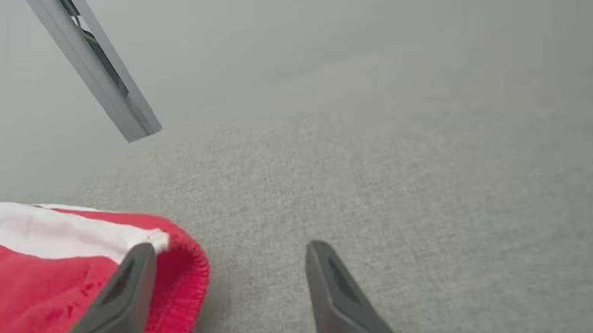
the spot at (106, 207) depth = 23 centimeters
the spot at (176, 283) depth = 13 centimeters
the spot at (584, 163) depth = 15 centimeters
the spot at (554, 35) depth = 23 centimeters
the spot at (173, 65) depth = 56 centimeters
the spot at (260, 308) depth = 14 centimeters
